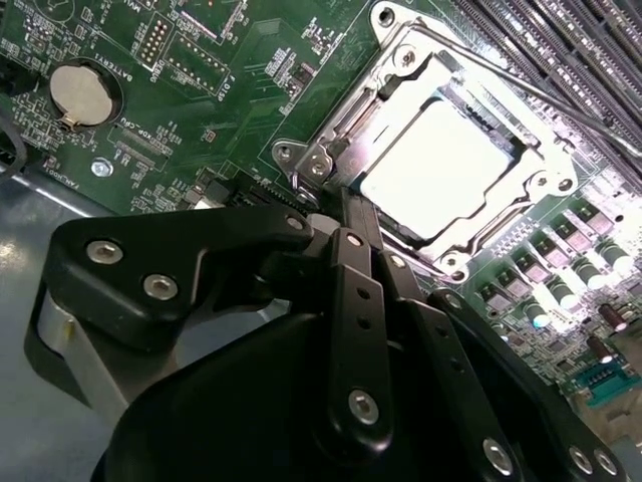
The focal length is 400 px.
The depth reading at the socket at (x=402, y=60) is 12.6 cm.
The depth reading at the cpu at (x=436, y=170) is 14.4 cm.
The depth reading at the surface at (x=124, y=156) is 14.9 cm.
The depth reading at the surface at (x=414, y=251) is 16.6 cm.
